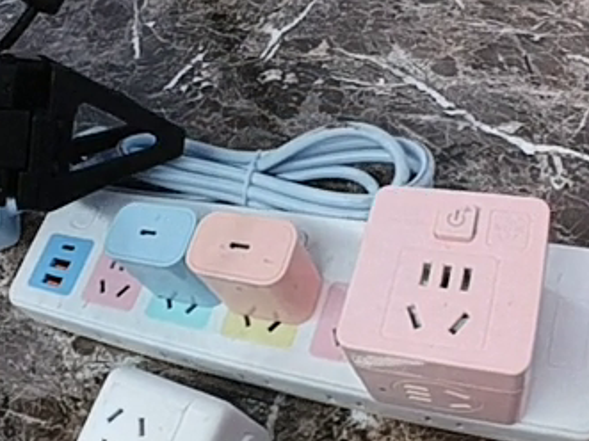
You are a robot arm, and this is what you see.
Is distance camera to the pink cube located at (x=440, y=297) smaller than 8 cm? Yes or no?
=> No
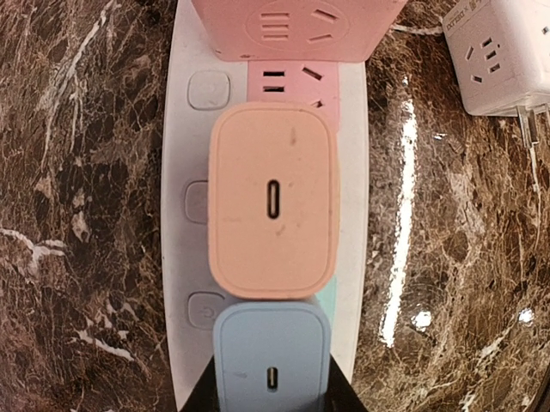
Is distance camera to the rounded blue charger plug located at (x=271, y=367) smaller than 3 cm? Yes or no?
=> No
